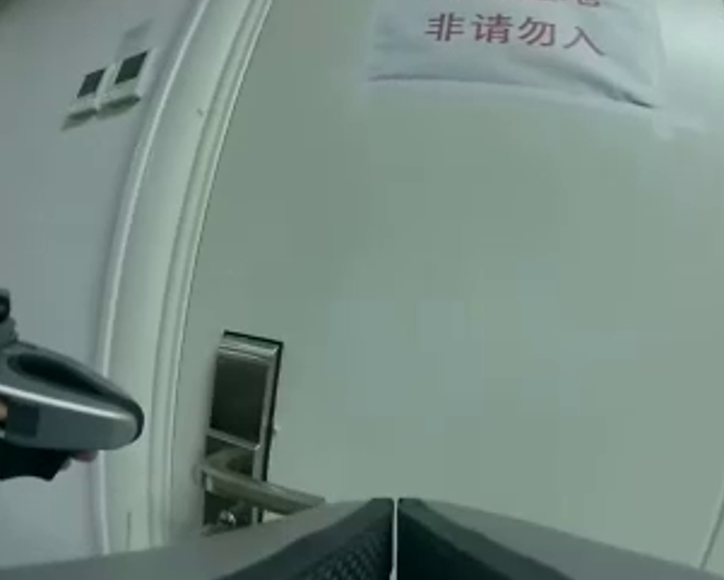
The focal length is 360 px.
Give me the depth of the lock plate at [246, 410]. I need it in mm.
From the lens, the lock plate at [246, 410] is about 348 millimetres away.
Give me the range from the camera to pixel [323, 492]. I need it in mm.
The camera is separated from pixel [323, 492] by 323 millimetres.
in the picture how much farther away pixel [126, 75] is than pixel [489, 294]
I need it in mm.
The additional distance from the camera to pixel [126, 75], beyond pixel [489, 294], is 182 millimetres.
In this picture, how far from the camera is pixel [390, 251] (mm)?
The camera is separated from pixel [390, 251] by 337 millimetres.
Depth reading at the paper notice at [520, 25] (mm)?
The distance from the camera to the paper notice at [520, 25] is 325 millimetres.
